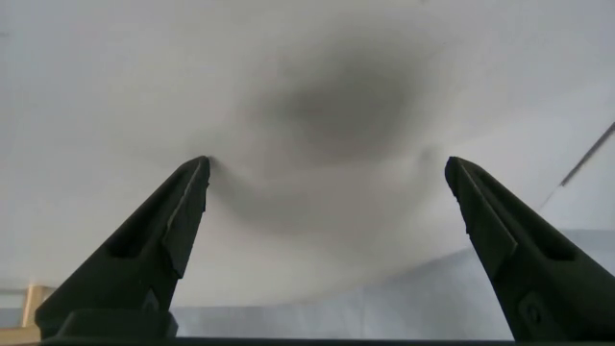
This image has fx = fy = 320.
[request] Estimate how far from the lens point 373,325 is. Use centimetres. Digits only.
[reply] 63.8
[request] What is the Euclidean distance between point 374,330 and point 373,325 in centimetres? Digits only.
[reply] 0.9
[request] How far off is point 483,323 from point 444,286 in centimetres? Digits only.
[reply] 8.4
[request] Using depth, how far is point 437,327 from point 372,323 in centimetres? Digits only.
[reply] 12.5
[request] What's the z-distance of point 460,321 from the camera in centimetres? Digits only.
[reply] 57.1
